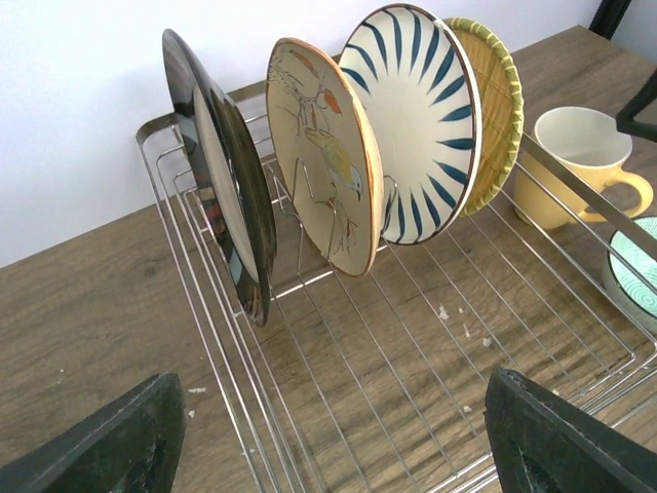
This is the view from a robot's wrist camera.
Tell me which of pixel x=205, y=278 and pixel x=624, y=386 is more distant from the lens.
Pixel x=205, y=278
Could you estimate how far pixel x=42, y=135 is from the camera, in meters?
0.363 m
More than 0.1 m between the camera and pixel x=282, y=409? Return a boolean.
True
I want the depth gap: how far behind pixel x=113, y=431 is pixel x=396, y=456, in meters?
0.248 m
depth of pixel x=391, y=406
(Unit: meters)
0.335 m
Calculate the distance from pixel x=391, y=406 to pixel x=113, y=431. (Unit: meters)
0.300 m
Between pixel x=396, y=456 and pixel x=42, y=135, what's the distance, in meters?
0.417 m
